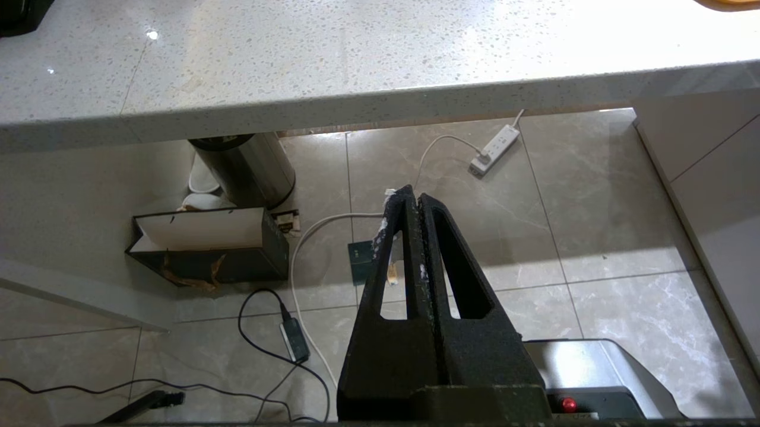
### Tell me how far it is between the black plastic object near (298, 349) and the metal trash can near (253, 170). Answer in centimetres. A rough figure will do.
50 cm

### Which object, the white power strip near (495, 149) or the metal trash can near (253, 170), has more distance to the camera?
the white power strip

